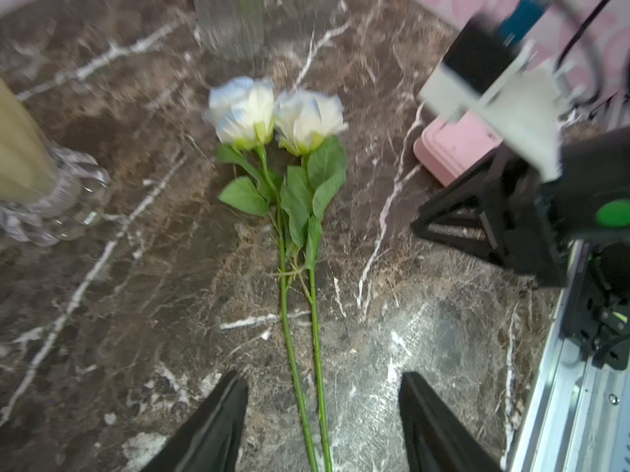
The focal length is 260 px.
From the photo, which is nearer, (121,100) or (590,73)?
(121,100)

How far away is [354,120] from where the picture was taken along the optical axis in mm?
335

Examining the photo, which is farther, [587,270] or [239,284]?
[587,270]

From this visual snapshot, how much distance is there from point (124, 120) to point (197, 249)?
16.3cm

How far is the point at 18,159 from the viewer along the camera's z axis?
185 mm

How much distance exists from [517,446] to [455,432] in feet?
0.93

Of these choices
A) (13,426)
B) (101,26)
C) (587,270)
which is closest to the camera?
(13,426)

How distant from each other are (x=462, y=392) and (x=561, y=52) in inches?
21.67

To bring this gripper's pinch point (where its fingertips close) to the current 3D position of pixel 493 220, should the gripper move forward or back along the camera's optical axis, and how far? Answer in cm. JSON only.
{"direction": "forward", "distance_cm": 7.4}

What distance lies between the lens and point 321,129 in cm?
26.7

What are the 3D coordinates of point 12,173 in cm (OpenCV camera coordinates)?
(-20.9, -4.1, 18.7)

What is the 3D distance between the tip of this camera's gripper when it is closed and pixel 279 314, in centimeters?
16.5

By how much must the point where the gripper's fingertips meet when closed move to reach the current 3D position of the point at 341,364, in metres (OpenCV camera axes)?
(0.023, 0.063, 0.154)

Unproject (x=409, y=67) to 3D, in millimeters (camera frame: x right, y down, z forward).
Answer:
(137, -228, 378)

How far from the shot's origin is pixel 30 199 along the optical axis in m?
0.22

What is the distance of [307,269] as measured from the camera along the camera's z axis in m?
0.27

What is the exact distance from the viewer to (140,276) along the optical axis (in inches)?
9.84

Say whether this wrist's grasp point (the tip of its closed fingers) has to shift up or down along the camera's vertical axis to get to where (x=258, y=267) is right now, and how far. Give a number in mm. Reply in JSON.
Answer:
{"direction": "up", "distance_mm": 21}

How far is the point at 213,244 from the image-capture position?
267mm

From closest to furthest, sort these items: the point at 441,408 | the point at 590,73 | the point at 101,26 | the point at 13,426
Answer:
the point at 441,408 → the point at 13,426 → the point at 101,26 → the point at 590,73

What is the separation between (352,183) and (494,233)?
165 millimetres

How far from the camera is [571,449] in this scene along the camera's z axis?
0.25 m

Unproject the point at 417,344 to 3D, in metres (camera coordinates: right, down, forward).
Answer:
(0.104, 0.102, 0.264)

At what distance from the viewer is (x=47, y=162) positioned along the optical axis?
212 mm

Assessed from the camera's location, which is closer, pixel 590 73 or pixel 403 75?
pixel 403 75

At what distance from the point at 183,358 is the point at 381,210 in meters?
0.24

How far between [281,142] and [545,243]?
23.5 cm
